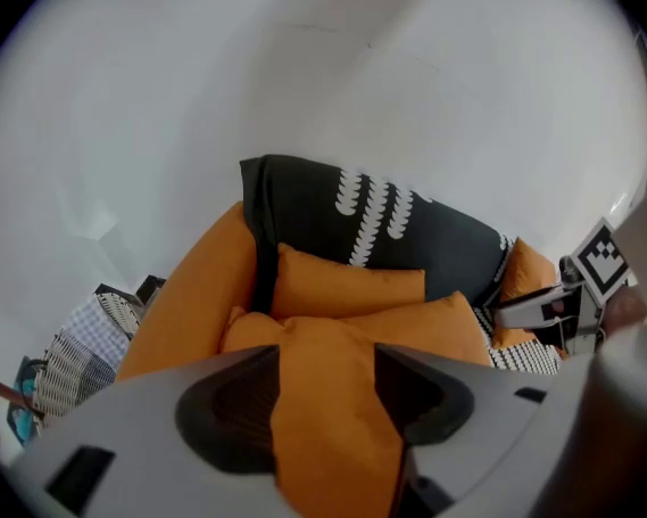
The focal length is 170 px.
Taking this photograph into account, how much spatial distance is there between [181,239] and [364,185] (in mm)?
496

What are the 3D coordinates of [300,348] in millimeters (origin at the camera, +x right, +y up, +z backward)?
(-29, -111, -196)

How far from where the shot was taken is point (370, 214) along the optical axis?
336 mm

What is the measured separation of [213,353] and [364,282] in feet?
0.900

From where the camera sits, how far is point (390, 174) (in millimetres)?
342

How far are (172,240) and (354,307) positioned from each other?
20.63 inches

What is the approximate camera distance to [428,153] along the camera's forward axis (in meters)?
0.309

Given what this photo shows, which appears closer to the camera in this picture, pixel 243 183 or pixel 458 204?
pixel 243 183

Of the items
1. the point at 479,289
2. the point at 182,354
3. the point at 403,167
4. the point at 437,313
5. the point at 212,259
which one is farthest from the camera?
the point at 479,289

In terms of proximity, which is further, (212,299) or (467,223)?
(467,223)

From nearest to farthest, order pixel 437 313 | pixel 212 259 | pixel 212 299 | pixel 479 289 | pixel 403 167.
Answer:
1. pixel 212 299
2. pixel 212 259
3. pixel 437 313
4. pixel 403 167
5. pixel 479 289

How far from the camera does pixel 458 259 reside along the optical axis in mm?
400

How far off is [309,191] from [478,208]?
47.0 cm

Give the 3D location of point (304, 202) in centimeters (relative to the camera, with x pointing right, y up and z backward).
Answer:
(-3.7, 10.8, -31.5)

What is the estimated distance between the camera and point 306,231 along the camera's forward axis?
0.337 m

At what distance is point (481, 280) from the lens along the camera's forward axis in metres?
0.440

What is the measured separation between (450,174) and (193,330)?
559 mm

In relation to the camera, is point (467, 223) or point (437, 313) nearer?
point (437, 313)

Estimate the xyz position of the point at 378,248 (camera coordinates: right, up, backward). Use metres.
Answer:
(0.120, 0.023, -0.366)

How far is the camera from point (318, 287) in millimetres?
303

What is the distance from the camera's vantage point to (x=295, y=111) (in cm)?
26.1

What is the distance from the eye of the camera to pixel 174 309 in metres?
0.154

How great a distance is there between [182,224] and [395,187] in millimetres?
531
